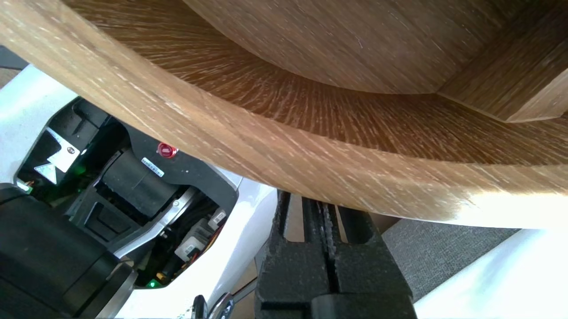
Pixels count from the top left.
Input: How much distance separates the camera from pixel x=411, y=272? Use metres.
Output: 0.505m
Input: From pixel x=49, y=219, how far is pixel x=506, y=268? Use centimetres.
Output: 56.4cm
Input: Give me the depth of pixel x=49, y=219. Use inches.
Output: 12.4in
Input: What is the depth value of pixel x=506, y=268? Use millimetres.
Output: 377mm
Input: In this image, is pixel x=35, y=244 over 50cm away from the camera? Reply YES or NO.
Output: NO
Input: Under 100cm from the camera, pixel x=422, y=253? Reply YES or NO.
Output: YES
